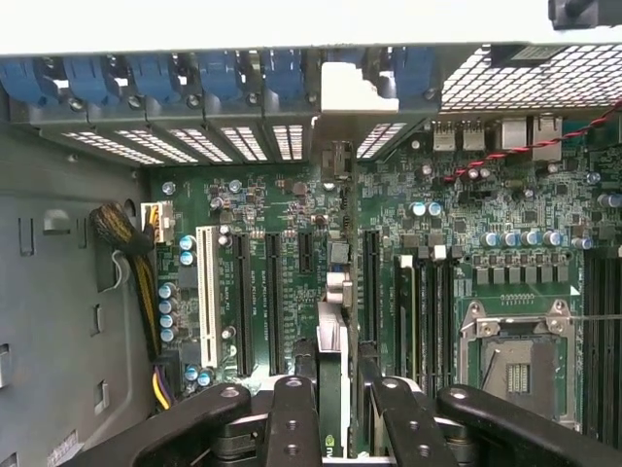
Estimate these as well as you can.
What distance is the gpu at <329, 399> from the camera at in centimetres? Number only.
13.0
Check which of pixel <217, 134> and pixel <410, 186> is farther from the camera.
pixel <410, 186>
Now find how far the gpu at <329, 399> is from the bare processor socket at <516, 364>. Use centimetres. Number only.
17.4
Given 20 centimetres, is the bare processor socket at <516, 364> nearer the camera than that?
No
